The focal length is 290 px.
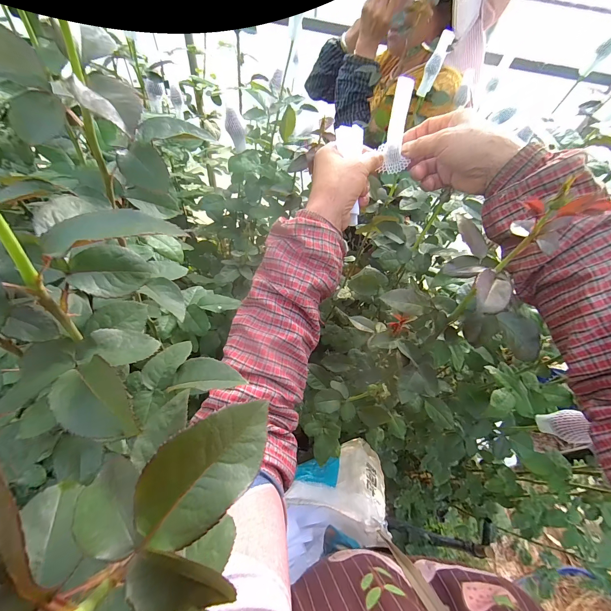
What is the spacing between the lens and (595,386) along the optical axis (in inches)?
9.97

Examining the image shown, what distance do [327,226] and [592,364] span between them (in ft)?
0.88

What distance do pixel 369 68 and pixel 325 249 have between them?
620 millimetres

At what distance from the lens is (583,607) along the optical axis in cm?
102.7

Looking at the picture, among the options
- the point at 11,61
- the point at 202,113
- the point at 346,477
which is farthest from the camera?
the point at 202,113

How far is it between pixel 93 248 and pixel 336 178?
0.818 ft

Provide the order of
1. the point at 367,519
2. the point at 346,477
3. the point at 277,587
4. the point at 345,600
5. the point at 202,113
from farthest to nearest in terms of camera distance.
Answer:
the point at 202,113 → the point at 346,477 → the point at 367,519 → the point at 345,600 → the point at 277,587

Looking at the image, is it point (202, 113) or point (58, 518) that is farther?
point (202, 113)

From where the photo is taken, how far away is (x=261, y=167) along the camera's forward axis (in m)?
0.55

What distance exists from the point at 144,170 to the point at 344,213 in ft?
0.69

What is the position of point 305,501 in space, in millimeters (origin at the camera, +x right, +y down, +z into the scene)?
(0, 303, 441)

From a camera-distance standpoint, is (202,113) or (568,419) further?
(202,113)

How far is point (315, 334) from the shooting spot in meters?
0.32

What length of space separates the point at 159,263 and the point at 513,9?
8.610 feet

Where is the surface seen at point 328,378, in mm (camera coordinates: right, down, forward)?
(36, 115, 453)

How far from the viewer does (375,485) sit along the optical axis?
512 mm

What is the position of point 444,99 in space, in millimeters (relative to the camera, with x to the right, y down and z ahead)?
(332, -494, 684)

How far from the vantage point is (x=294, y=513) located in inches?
19.48

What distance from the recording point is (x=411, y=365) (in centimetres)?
32.9

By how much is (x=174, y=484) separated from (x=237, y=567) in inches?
4.74

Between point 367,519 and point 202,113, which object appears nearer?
point 367,519

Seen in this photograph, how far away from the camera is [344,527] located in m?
0.47

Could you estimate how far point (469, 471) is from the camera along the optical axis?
701 millimetres
